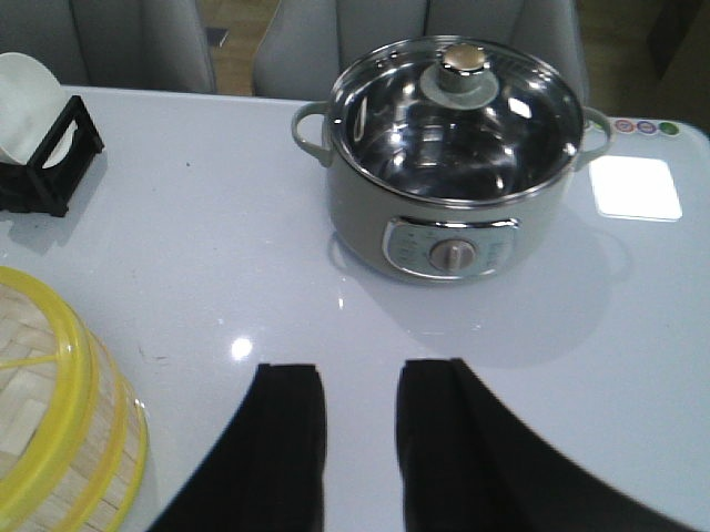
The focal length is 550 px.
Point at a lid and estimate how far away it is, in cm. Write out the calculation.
Pixel: (455, 99)
Edges: (332, 99), (579, 143)
Size in pixels = sqrt((579 - 332)^2 + (143 - 99)^2) = 251 px
Physical size ≈ 23.1 cm
Distance = focal length * physical size / size in pixels = 550 * 23.1 / 251 = 50.6 cm
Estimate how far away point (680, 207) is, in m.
0.645
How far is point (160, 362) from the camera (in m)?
0.518
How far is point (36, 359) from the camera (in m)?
0.356
